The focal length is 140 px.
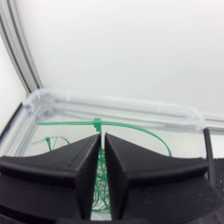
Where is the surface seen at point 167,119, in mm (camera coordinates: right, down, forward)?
(149, 22, 356)

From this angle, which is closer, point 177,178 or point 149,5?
point 177,178

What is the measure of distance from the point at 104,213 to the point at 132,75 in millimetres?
308

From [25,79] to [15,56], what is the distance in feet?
0.244

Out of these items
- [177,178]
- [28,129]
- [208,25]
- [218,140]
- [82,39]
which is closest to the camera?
[177,178]

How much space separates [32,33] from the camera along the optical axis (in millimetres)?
258

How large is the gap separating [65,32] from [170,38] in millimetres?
218

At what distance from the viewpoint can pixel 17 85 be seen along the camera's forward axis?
31.5cm

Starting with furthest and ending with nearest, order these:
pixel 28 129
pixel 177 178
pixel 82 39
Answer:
pixel 28 129
pixel 82 39
pixel 177 178

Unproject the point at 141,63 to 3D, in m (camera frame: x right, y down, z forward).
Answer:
(0.065, -0.103, 0.285)

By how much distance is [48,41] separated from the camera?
27.5 centimetres

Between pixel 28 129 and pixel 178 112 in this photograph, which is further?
pixel 178 112

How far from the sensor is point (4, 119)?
28.1cm

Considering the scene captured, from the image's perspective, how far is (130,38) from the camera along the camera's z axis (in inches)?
9.73

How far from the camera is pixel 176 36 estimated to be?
0.727ft

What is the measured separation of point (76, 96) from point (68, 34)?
14.7 cm

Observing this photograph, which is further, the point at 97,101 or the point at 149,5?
the point at 97,101

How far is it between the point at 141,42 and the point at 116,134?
0.766ft

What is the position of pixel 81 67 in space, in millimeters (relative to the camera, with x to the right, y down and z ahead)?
(-72, -106, 321)

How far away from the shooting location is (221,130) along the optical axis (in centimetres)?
33.8

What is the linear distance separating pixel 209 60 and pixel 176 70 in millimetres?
84

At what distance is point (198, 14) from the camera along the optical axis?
0.175 m

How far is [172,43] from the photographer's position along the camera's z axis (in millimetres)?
236
